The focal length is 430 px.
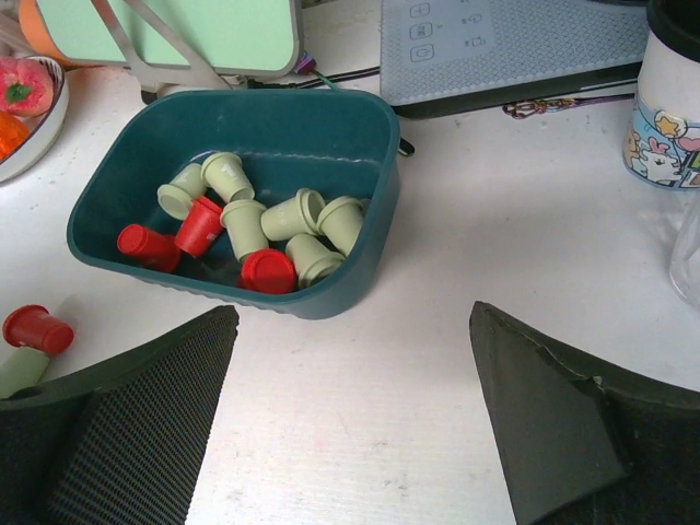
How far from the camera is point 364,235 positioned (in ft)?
0.803

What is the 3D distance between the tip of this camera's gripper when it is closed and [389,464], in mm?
142

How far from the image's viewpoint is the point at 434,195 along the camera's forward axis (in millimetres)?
322

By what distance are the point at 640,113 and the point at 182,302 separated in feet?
1.117

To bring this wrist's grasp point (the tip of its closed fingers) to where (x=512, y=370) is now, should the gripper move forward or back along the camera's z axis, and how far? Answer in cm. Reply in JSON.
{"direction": "back", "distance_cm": 3.9}

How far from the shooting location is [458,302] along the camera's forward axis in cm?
28.0

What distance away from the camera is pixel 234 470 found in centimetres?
27.1

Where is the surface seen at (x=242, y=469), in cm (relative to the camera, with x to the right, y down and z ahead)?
(-7.0, 12.9, 27.0)

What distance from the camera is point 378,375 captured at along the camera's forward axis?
273 mm

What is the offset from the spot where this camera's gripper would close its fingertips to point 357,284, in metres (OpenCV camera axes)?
(0.008, -0.006, 0.119)

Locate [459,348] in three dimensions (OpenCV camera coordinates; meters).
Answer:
(0.066, 0.052, 0.266)

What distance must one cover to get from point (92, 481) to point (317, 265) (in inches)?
8.46

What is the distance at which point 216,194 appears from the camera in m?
0.377

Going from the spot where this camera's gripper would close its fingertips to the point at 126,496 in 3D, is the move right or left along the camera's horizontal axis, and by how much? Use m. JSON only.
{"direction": "left", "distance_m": 0.038}

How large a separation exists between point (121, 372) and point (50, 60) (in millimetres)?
589

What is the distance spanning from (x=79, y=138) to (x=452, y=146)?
1.414 ft

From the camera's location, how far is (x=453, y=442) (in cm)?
24.5

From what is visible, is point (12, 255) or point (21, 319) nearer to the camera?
point (21, 319)

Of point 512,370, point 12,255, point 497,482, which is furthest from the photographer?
point 12,255

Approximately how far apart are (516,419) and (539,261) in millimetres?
192

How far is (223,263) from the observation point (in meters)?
0.345

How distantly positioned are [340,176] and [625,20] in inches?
8.75

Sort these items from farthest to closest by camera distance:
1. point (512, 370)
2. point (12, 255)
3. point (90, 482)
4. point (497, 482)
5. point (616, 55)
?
1. point (12, 255)
2. point (616, 55)
3. point (497, 482)
4. point (512, 370)
5. point (90, 482)

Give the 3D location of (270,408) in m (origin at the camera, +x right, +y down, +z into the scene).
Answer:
(-0.054, 0.094, 0.283)

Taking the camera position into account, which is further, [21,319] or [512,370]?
[21,319]

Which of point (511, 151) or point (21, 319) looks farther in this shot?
point (21, 319)

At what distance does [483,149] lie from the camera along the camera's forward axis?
0.328m
